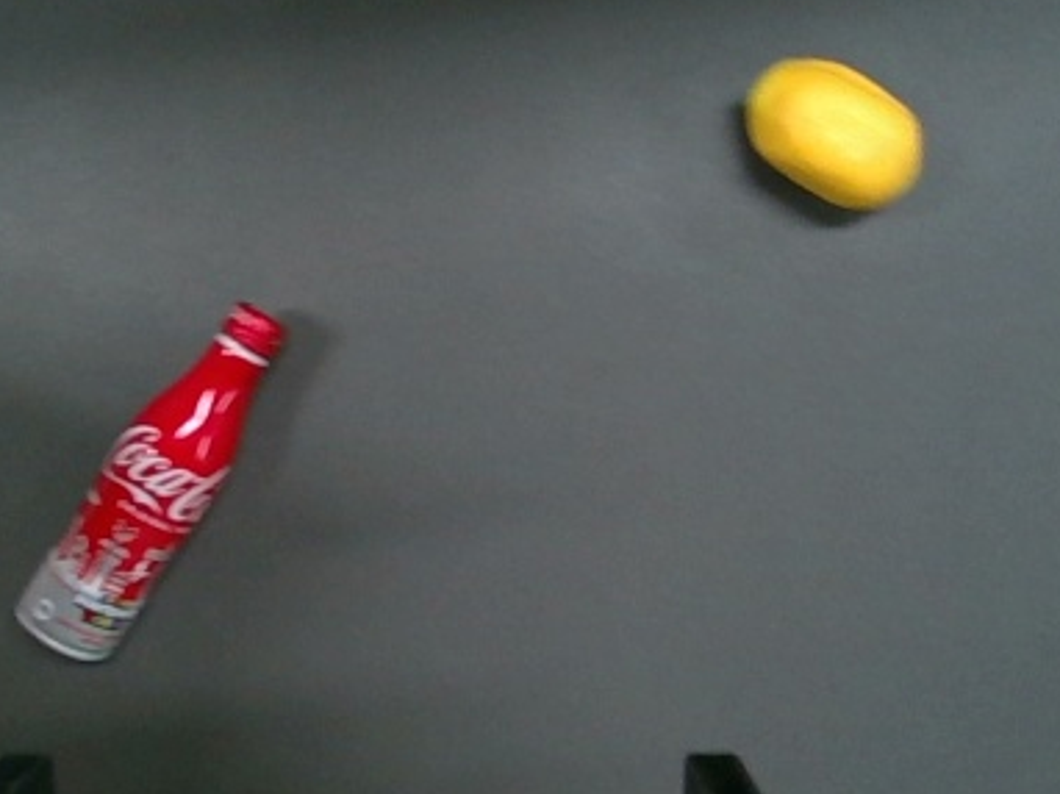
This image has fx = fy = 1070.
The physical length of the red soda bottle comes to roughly 7.7 inches.
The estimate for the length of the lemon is 3.4 inches.
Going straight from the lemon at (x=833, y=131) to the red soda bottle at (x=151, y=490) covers 13.9 inches.
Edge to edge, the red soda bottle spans 2.1 inches.
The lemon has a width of 2.2 inches.
